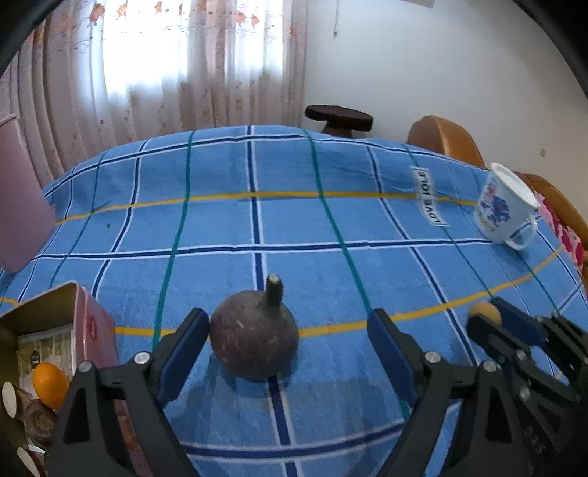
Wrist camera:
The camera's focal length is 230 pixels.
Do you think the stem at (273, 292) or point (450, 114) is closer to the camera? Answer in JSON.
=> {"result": "stem at (273, 292)"}
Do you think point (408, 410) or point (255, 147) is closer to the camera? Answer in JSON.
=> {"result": "point (408, 410)"}
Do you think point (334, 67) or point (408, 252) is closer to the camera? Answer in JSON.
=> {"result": "point (408, 252)"}
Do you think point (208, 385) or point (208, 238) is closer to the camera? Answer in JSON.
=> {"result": "point (208, 385)"}
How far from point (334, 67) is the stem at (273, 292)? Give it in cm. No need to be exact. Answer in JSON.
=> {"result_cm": 249}
